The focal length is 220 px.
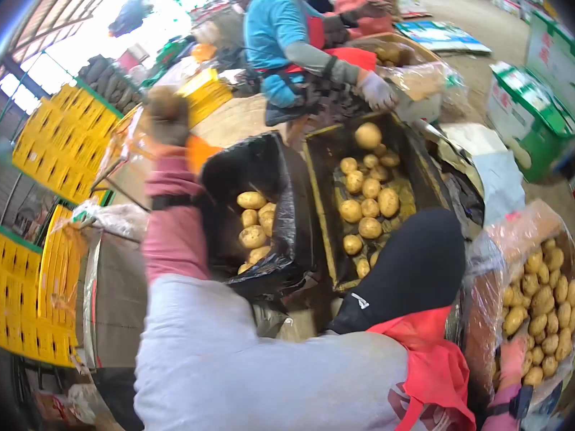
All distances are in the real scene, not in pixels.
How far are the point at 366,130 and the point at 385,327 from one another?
595mm

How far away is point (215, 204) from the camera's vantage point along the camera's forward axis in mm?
762

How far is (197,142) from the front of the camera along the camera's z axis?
3.076 feet

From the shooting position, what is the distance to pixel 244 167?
0.79 m

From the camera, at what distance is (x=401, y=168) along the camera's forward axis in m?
0.84

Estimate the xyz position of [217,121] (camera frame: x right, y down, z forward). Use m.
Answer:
(-0.573, -0.774, 1.624)

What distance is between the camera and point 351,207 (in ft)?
2.60

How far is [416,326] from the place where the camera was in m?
0.31

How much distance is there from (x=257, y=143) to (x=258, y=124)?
34.66 inches

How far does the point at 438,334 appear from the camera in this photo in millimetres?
301

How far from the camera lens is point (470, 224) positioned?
62.2cm

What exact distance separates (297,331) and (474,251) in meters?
0.67

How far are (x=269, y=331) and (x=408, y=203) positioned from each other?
0.73m

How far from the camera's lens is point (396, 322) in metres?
0.33

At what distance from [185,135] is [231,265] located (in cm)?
53.7

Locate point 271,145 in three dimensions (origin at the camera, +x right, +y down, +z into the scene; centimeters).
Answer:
(-5.8, -24.4, 74.7)

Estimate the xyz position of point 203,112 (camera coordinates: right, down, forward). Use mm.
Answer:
(-744, -915, 1707)
